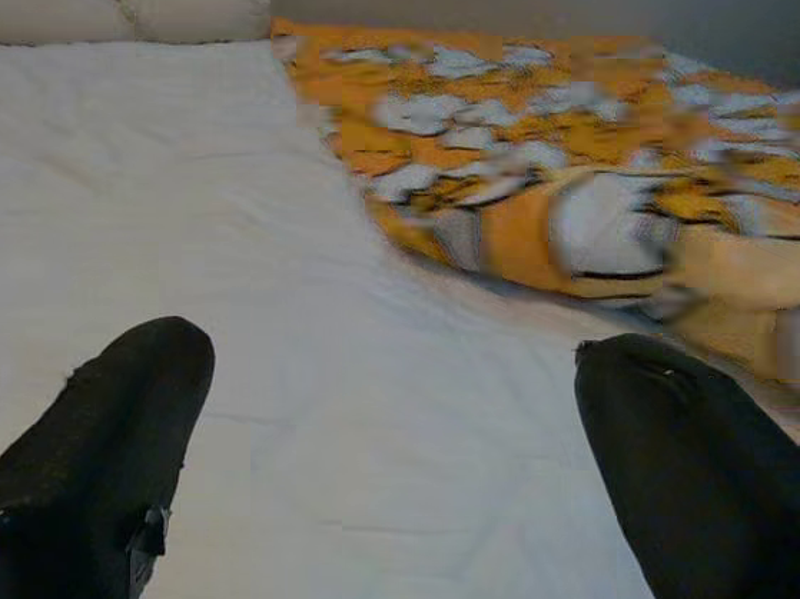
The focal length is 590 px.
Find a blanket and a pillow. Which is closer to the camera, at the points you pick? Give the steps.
Blanket: pixel (617, 173), depth: about 45.4 cm
Pillow: pixel (172, 9), depth: about 103.8 cm
Compare the depths: 45.4 < 103.8
Closer: blanket
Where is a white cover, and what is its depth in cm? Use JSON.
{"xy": [391, 485], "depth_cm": 32.0}
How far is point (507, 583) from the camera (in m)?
0.282
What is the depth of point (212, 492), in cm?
30.8
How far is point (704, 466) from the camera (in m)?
0.069
